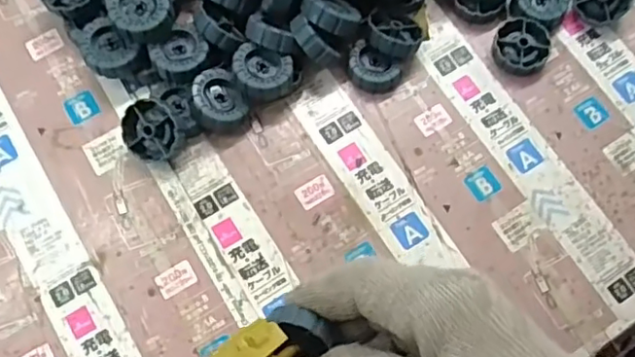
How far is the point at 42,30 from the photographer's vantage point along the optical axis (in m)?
0.432

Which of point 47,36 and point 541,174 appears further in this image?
point 47,36

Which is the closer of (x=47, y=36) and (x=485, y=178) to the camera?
(x=485, y=178)

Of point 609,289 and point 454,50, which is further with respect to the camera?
point 454,50

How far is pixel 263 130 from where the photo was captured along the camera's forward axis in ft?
1.319

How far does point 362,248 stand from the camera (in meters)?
0.372

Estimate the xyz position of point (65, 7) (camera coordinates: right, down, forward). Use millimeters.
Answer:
(-162, -110, 409)

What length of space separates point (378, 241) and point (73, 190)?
0.199m

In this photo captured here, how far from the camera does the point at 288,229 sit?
378 millimetres

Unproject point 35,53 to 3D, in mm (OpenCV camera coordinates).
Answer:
(-189, -83, 425)

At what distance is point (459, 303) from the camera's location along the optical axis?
250 millimetres

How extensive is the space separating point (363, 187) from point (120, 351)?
18.1 centimetres

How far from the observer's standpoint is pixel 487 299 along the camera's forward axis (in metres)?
0.255

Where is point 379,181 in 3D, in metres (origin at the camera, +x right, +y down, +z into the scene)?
(0.043, 0.003, 0.386)

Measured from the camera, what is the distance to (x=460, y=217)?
1.239ft

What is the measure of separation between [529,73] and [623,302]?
16.6 cm

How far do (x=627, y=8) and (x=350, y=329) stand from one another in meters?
0.303

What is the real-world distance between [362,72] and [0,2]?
258 mm

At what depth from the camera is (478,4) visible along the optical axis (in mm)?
414

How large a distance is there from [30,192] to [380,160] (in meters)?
0.227

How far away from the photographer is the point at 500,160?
1.278 feet
